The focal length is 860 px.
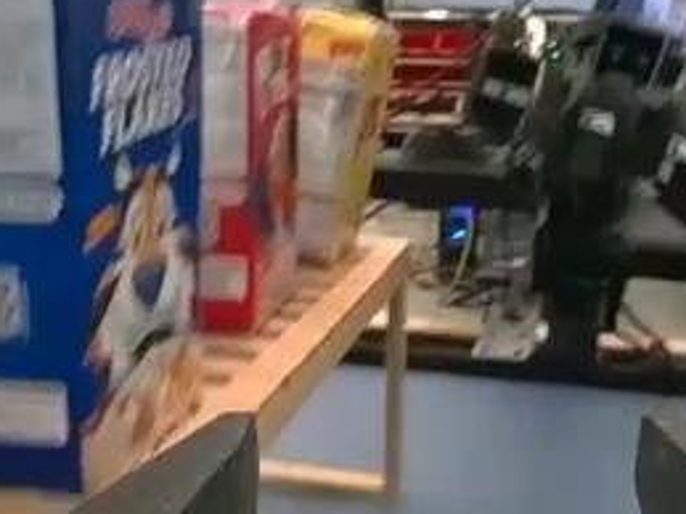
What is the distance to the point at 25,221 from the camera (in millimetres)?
180

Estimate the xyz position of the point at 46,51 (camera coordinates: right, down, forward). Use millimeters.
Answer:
(-58, -40, 172)

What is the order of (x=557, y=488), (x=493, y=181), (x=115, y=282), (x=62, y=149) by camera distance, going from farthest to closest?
1. (x=493, y=181)
2. (x=557, y=488)
3. (x=115, y=282)
4. (x=62, y=149)

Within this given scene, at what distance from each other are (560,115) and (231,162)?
31.5 centimetres

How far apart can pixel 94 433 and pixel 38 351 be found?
0.02 metres

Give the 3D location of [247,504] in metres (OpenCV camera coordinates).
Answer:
(-0.011, 0.028, 0.097)

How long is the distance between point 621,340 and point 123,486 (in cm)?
74.5

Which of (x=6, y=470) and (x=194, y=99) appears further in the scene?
(x=194, y=99)

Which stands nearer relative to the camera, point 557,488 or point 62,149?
point 62,149

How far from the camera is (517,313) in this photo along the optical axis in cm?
85.4

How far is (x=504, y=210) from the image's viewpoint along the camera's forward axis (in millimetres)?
1152

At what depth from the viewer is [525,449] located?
0.62 metres

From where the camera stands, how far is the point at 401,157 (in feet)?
4.13

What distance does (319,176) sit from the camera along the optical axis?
0.43 metres

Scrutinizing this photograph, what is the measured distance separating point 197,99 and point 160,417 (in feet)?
0.28

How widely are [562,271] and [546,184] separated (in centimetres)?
7.8

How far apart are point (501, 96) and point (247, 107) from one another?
12.83 inches

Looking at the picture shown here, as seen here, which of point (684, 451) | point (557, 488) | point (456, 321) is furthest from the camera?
point (456, 321)

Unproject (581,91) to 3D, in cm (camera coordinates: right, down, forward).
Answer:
(15.6, -10.8, 56.2)

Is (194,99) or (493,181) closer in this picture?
(194,99)

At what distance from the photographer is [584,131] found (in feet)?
1.83

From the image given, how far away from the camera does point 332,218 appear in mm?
436

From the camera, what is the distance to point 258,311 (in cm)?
32.7
